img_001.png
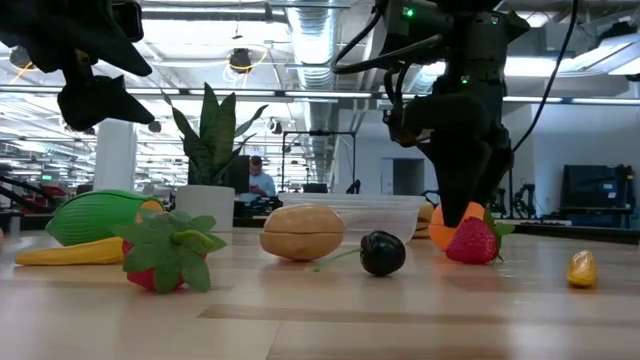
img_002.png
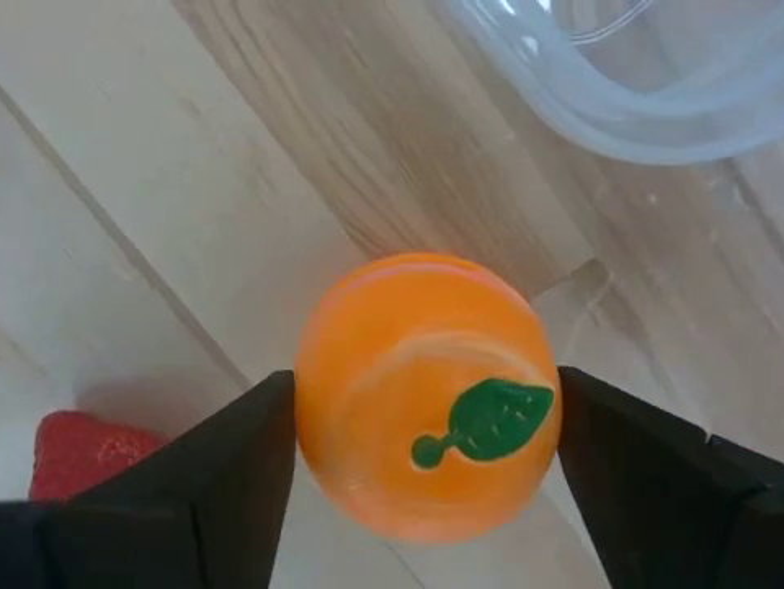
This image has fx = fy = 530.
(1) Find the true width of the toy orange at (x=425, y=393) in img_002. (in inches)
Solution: 1.8 inches
